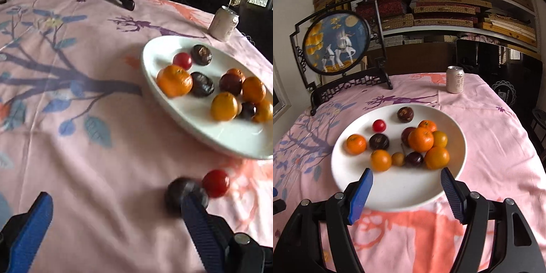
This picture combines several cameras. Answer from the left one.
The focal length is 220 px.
Looking through the camera, pixel (143, 257) is about 16 cm away.
Between the red tomato at (216, 182) and pixel (201, 9), the more distant from the lens is pixel (201, 9).
In the comparison between pixel (235, 5) and pixel (29, 48), the closer to the camera is pixel (29, 48).
Of pixel (87, 214) and pixel (249, 117), the more remote from the camera is pixel (249, 117).
Pixel (159, 0) is at a depth of 61 cm.
From pixel (249, 117) to the red tomato at (216, 182) it is 15 cm.
The distance of pixel (87, 214) from pixel (235, 5) is about 293 cm.
